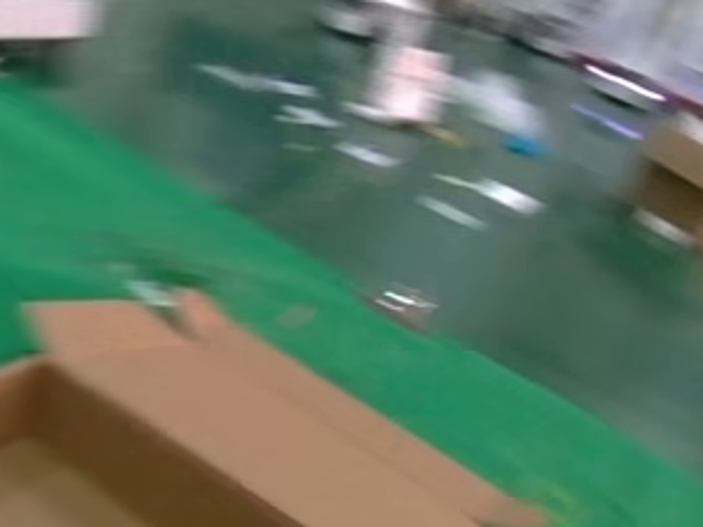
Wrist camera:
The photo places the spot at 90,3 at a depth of 10.5 feet.
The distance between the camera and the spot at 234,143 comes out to 10.6 feet.
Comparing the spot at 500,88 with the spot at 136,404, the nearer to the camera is the spot at 136,404.
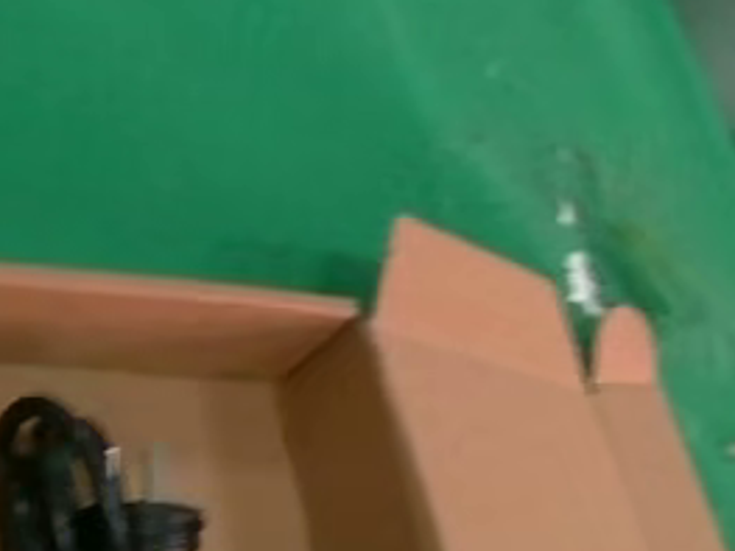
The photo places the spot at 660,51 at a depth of 2.4 feet.
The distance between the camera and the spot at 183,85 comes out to 1.5 feet.
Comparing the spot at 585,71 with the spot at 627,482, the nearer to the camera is the spot at 627,482.
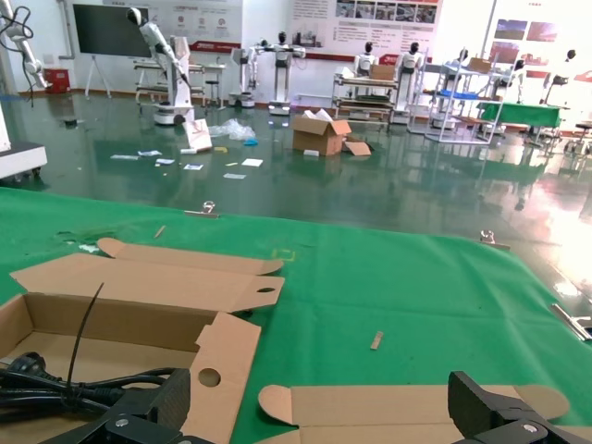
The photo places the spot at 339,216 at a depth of 8.8 feet.
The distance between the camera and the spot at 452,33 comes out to 16.5 feet.
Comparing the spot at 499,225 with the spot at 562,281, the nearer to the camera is the spot at 562,281.
